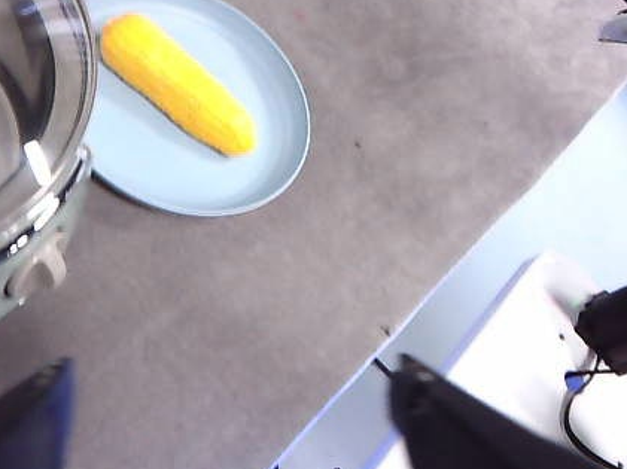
To fit around the corn, the fingers should spread 1.7 inches.
The corn has a depth from the camera of 18.5 inches.
In the real world, the longest dimension of the corn is about 5.2 inches.
